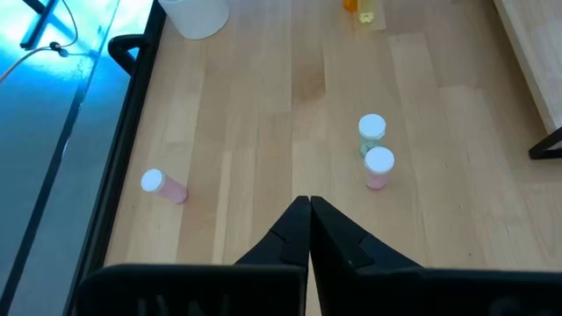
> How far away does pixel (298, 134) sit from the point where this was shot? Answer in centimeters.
37.1 cm
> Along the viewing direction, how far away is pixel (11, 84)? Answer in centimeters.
186.2 cm
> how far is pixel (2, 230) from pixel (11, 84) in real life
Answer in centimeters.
105.4 cm
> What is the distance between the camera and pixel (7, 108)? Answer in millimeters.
1771 mm
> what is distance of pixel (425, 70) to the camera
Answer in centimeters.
36.9 cm
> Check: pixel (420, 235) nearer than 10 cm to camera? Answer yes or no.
no
